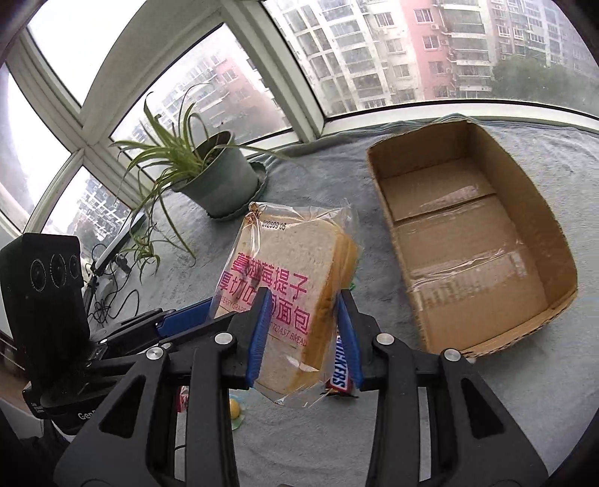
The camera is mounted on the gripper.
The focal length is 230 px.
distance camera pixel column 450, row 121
230 mm from the camera.

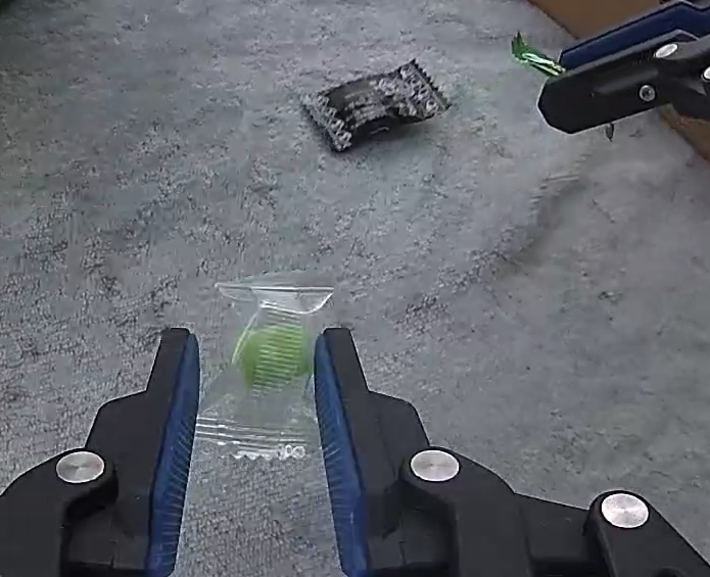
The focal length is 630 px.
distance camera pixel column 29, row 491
69 mm from the camera.

